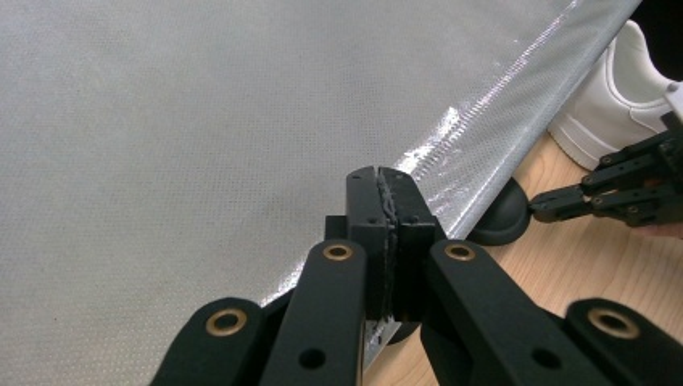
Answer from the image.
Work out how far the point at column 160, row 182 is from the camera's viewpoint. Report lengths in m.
about 0.164 m
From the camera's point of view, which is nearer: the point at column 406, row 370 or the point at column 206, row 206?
the point at column 206, row 206
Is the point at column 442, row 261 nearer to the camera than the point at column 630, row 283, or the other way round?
the point at column 442, row 261
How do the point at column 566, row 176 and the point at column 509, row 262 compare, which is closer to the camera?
the point at column 509, row 262
